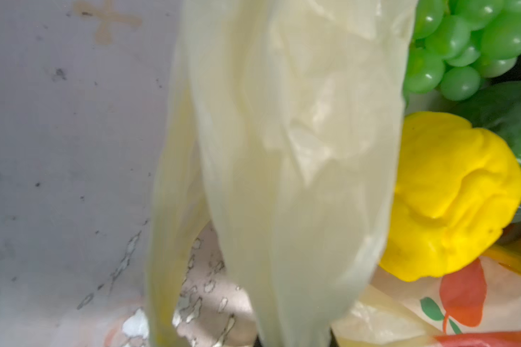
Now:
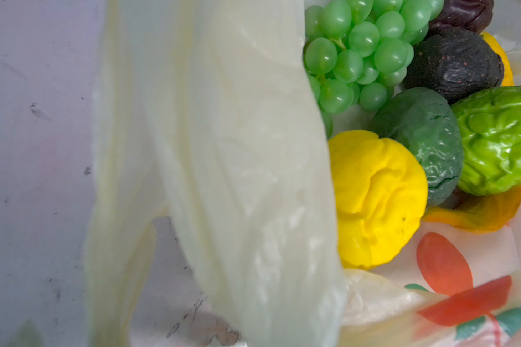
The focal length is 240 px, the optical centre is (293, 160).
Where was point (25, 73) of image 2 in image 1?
out of view
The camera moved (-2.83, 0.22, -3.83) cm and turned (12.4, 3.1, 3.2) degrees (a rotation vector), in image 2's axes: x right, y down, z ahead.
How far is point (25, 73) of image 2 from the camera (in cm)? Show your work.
Match in image 1: out of view, so can't triangulate
Depth ≈ 11.9 cm
